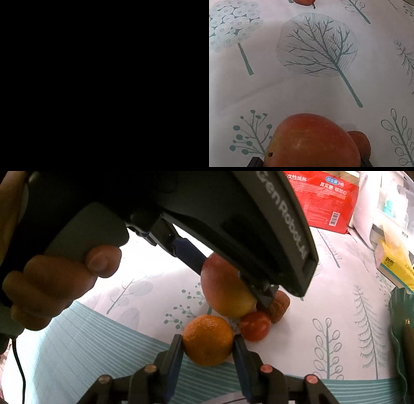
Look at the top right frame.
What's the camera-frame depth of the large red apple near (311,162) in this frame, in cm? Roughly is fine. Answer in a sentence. From the viewpoint of this photo, the large red apple near (311,162) is 8 cm away.
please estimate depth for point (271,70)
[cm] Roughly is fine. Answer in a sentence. From where the picture was taken, point (271,70) is about 17 cm away.
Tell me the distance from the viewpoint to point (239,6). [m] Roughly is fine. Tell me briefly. The distance between the lens and point (239,6) is 0.19 m.
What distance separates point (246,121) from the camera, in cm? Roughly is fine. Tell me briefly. Point (246,121) has a depth from the camera of 14 cm.
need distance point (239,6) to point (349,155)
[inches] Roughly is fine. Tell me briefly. The distance separating point (239,6) and point (349,155) is roughly 8 in.
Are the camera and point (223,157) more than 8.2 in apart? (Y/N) N.
